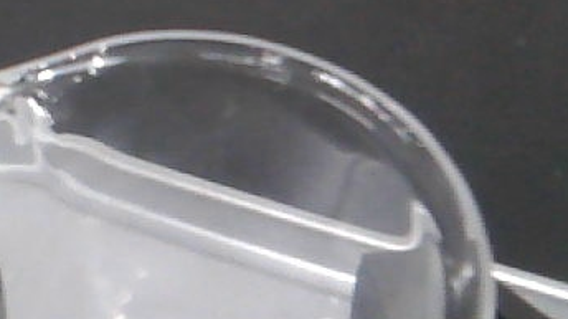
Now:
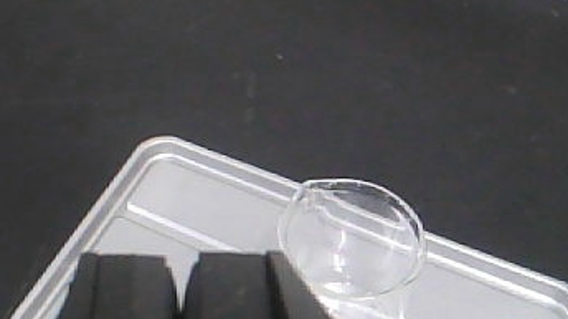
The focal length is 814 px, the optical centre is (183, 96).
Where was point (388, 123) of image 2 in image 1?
[248, 25]
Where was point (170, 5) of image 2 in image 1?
out of view
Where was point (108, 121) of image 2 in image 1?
out of view
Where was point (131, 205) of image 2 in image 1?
out of view
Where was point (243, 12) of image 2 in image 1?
out of view
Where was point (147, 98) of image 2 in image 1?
out of view
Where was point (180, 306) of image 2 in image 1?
on the gripper
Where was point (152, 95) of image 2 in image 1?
out of view
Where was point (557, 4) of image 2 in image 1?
out of view
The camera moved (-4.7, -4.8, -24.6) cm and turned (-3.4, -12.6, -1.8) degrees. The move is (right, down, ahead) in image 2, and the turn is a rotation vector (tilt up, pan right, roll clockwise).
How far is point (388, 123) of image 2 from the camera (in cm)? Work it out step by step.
Same point in image 1: (248, 25)
Lens distortion: small
Corrected for the turn = (248, 25) rotated by (3.4, 12.6, 1.8) degrees = (439, -23)
Disparity in y = -23 - 123 = -146 px
Pixels from centre = -23 - 96 = -119 px
Depth = (focal length * move down - pixels from centre * move ahead) / disparity = (814 * (-4.8) - (-119) * (-24.6)) / (-146) = (-3907.2 - 2927.4) / (-146) = -6834.6 / (-146) = 46.8 cm
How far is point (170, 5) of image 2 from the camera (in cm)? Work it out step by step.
Same point in image 1: out of view, so can't triangulate
Depth by eye: about 55.5 cm
